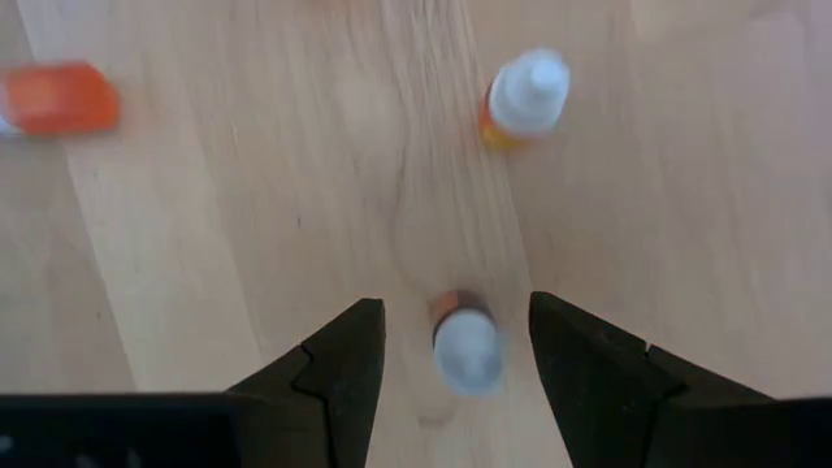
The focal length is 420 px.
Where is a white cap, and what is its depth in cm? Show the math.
Pixel: (466, 339)
Opposite edges: (468, 308), (468, 394)
Size in pixels = 394 - 308 = 86 px
Real size ≈ 2.1 cm
Distance from the camera = focal length · real size / size in pixels = 420 · 2.1 / 86 = 10.3 cm
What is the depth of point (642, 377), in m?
0.063
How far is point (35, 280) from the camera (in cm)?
14.1
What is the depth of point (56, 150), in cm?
13.7
